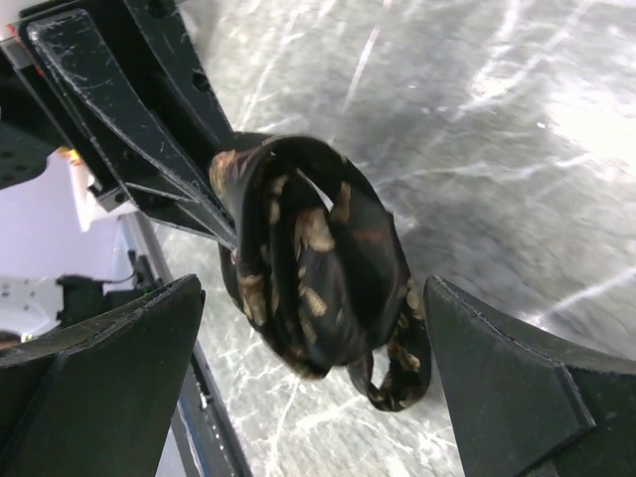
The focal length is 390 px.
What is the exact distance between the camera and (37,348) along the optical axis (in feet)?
0.256

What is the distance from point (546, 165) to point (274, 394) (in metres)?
0.281

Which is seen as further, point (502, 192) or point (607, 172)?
point (502, 192)

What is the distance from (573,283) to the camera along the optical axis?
0.539 feet

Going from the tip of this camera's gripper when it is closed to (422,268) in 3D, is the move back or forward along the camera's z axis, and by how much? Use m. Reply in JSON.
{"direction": "forward", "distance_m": 0.075}

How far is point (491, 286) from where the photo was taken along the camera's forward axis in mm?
192

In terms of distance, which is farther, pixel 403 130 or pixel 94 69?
pixel 403 130

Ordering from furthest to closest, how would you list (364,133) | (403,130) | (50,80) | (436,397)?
(364,133) → (403,130) → (436,397) → (50,80)

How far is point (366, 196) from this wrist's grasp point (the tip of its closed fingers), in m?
0.040

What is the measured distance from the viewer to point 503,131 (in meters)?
0.189

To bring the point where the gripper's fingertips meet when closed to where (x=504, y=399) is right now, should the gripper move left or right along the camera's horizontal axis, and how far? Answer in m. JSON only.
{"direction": "right", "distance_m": 0.044}

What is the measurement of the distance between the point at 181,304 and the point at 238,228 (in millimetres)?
33

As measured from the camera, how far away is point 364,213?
15.0cm

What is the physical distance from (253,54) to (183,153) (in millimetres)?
256

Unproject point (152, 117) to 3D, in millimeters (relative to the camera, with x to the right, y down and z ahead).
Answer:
(-74, -51, 167)

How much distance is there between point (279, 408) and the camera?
0.338 m

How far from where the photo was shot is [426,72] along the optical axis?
0.224 metres

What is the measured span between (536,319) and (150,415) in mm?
160

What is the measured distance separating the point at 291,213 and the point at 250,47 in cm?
31.2

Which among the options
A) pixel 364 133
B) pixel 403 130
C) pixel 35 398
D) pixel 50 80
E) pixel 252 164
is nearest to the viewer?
pixel 35 398

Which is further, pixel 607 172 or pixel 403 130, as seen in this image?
pixel 403 130

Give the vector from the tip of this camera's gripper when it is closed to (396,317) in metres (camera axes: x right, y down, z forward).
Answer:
(0.032, 0.013, 0.002)

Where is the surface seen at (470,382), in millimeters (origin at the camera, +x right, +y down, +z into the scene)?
(39, 39, 104)

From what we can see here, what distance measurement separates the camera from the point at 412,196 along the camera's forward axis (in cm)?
23.0

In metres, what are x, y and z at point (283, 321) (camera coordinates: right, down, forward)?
(-0.016, 0.032, 0.147)

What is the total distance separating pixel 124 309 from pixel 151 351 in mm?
14

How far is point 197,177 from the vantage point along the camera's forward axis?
17.2 centimetres
